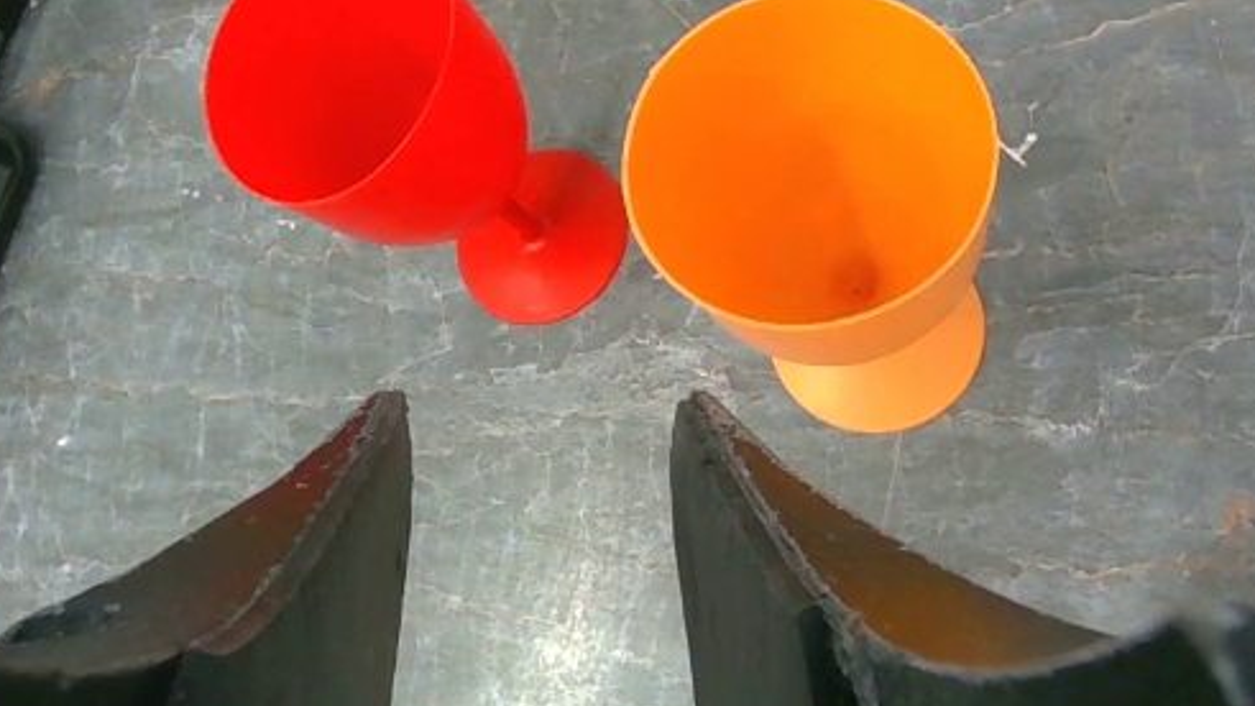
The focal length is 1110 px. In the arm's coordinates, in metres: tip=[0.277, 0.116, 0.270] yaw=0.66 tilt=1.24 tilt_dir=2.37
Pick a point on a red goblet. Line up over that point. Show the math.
Red goblet: pixel (364, 106)
Going straight down, the gripper lands at: (824, 561)
Offset right in the image ≈ -0.120 m
Offset up in the image ≈ 0.140 m
Image right, in the arm's axes = (cos(yaw), sin(yaw)) = (cos(0.66), sin(0.66)) = (0.790, 0.613)
Image up, in the arm's axes = (-sin(yaw), cos(yaw)) = (-0.613, 0.790)
Move = offset right * image right + offset up * image up = -0.120 * (0.790, 0.613) + 0.140 * (-0.613, 0.790) = (-0.181, 0.037) m
Goal = tip + move = (0.277, 0.116) + (-0.181, 0.037) = (0.096, 0.153) m
Distance to move = sqrt((-0.181)^2 + 0.037^2) = 0.185 m
Already lined up (within 0.02 m)? 0.185 >= 0.02, so no
